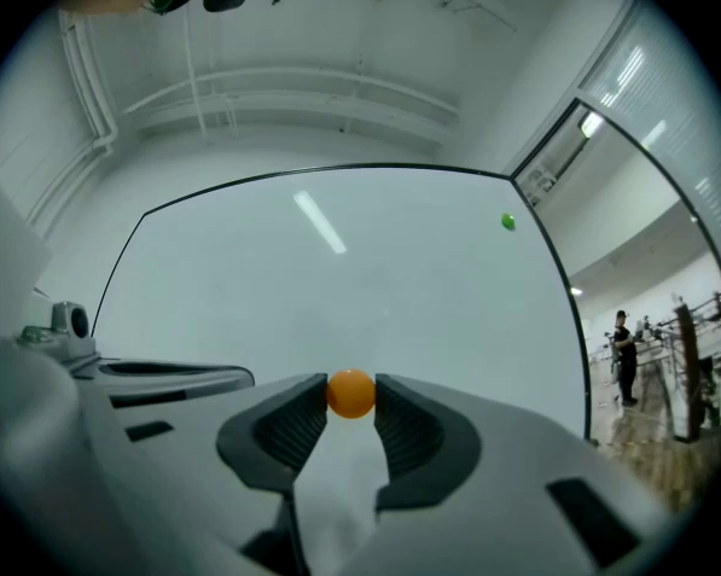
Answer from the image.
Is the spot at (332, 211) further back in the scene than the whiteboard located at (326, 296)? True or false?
True

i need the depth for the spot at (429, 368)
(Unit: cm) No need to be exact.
About 19cm

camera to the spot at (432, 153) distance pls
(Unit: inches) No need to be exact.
About 65in

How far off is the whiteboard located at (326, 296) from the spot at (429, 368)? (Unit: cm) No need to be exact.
About 15cm

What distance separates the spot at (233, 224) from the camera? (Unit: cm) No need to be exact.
About 30cm

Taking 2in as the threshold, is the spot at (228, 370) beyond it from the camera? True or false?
True

